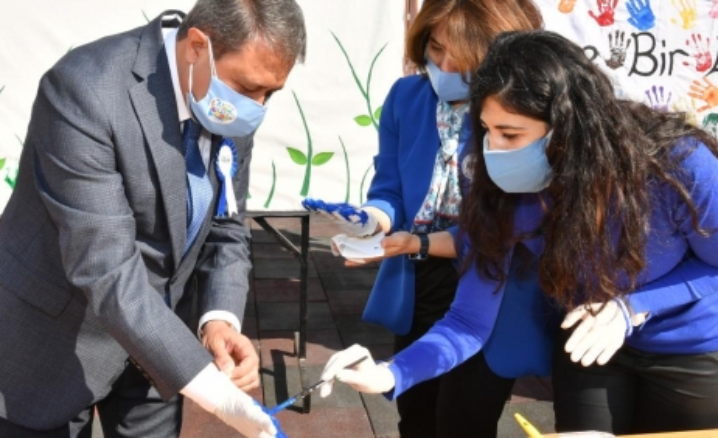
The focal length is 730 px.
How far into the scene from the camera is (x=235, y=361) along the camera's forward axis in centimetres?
151

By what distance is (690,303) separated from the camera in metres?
1.49

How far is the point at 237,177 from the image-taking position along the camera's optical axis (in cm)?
165

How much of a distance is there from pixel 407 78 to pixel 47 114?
1023mm

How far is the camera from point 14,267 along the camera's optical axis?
1.40 meters

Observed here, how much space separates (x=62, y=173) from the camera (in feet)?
4.00

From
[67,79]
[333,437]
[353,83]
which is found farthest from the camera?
[353,83]

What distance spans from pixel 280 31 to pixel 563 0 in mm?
2455

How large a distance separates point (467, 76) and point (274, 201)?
168 cm

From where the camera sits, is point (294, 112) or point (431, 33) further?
point (294, 112)

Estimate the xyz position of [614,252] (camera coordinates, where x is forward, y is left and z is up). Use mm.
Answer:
(1421, -491, -63)

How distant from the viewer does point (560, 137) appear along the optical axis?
4.41 feet

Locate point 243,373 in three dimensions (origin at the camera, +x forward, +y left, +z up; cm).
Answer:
(145, 23, -30)

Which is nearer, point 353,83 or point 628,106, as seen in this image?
point 628,106

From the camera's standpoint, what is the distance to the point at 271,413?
1.23m

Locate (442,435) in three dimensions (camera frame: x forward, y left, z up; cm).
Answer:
(181, -20, -52)

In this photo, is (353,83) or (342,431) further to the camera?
(353,83)

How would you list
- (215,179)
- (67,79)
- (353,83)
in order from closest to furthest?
(67,79) → (215,179) → (353,83)

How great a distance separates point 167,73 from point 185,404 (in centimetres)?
185

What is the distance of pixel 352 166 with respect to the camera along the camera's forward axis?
3328 mm

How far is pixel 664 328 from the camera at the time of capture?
1487mm

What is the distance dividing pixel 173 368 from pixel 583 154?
32.2 inches

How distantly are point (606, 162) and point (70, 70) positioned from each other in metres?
0.96
